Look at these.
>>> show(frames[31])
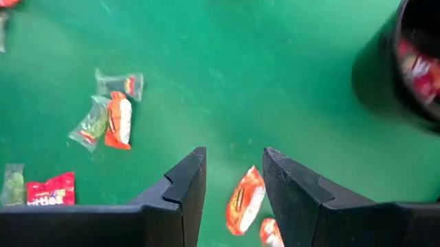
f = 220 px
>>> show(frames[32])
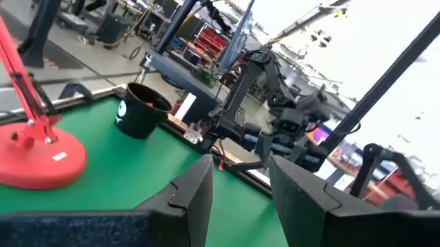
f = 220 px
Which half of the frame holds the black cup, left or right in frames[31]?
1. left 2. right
2
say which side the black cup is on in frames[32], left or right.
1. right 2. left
2
